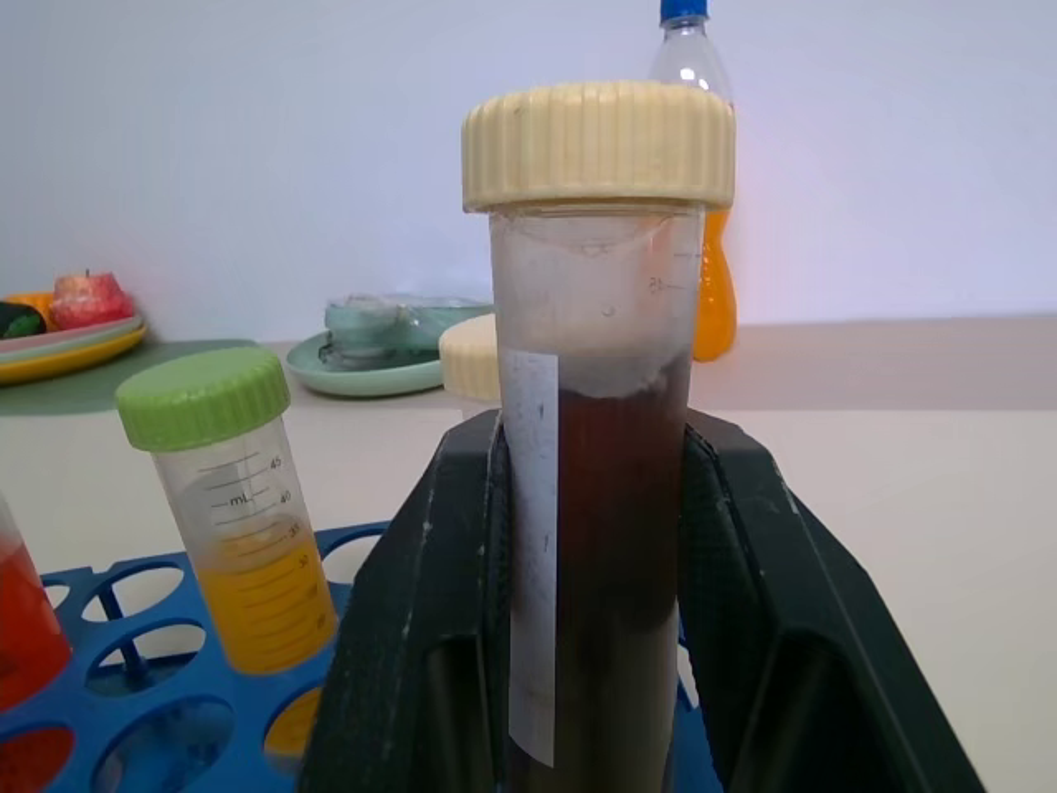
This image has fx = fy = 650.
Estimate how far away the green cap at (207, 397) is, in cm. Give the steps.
Physical span ≈ 3.2 cm
Edge pixels: (123, 420), (284, 377)
Span in pixels = √((284 − 123)² + (420 − 377)²) = 167 px
Depth = focal length × physical span / span in pixels = 650 × 3.2 / 167 = 12.5 cm
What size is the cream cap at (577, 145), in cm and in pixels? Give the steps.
Physical span ≈ 3.1 cm
Edge pixels: (462, 146), (733, 144)
Span in pixels = √((733 − 462)² + (146 − 144)²) = 271 px
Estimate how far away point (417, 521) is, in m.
0.067
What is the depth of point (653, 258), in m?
0.073
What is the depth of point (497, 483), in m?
0.075
